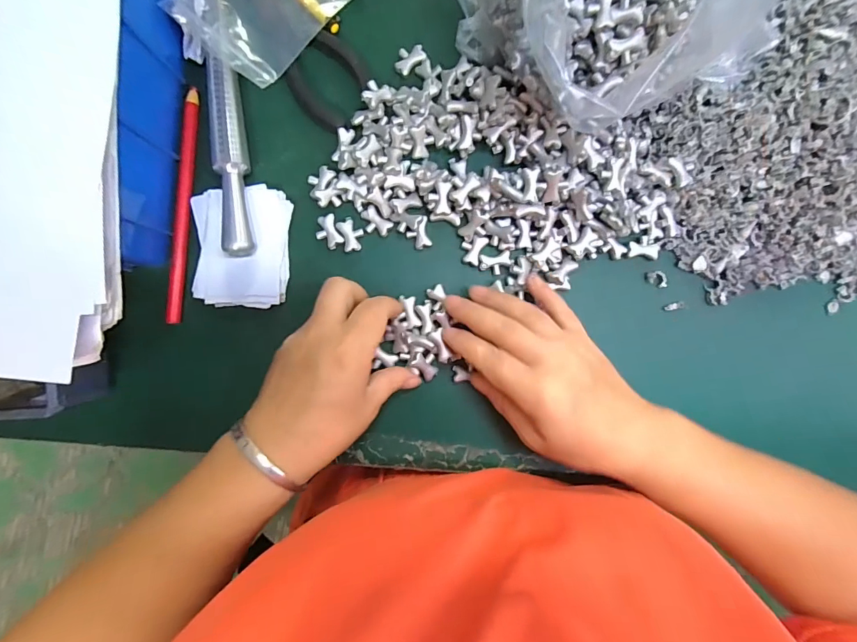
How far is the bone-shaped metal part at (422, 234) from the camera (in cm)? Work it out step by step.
Edges: (420, 216), (426, 247)
True span across the line of sight ~ 2.3 cm
Span in pixels = sqrt((426 - 420)**2 + (247 - 216)**2) = 32 px
Focal length ~ 400 px
Distance from the camera = focal length * true span / span in pixels = 400 * 2.3 / 32 = 28.7 cm
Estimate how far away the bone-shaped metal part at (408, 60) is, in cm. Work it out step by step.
Edges: (395, 69), (422, 47)
True span across the line of sight ~ 2.6 cm
Span in pixels = sqrt((422 - 395)**2 + (69 - 47)**2) = 35 px
Distance from the camera = focal length * true span / span in pixels = 400 * 2.6 / 35 = 29.7 cm
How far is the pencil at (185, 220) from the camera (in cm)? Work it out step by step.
Edges: (192, 87), (172, 325)
True span across the line of sight ~ 17.3 cm
Span in pixels = sqrt((192 - 172)**2 + (325 - 87)**2) = 239 px
Distance from the camera = focal length * true span / span in pixels = 400 * 17.3 / 239 = 29.0 cm
